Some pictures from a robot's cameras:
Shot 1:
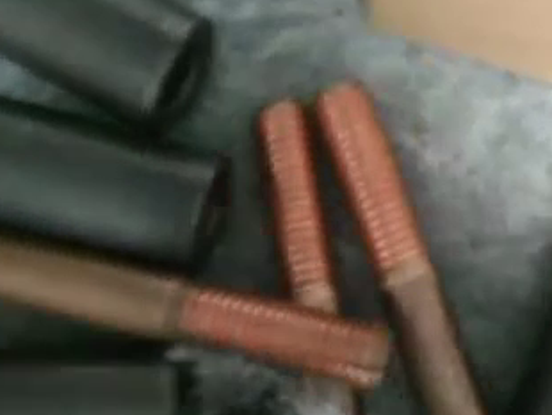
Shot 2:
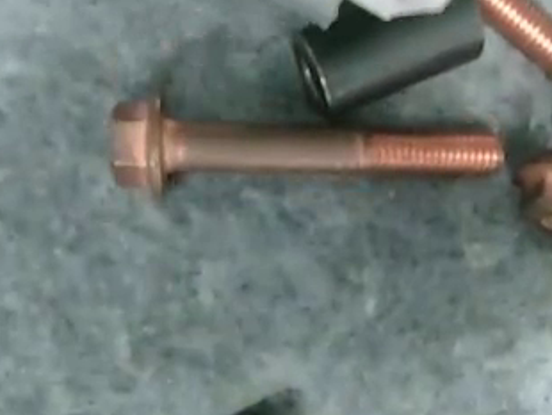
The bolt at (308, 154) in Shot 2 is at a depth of 15.3 centimetres.
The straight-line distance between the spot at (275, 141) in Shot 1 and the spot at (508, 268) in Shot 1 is 3.8 centimetres.
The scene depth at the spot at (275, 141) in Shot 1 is 11.3 centimetres.
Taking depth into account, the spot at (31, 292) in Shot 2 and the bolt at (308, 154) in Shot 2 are 5.8 centimetres apart.
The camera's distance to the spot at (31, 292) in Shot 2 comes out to 15.5 centimetres.
